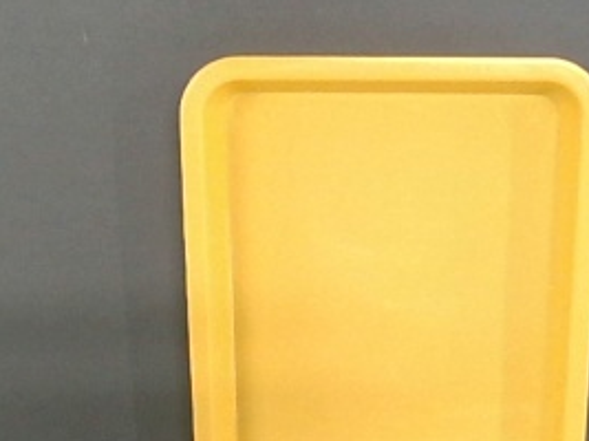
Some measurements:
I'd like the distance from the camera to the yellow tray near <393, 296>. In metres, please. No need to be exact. 0.58
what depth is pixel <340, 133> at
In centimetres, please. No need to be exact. 56
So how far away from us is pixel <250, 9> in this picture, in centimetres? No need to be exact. 55
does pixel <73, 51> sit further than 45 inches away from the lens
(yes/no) no
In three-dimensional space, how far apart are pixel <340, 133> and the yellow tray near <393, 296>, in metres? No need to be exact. 0.12
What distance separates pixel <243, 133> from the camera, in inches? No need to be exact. 22
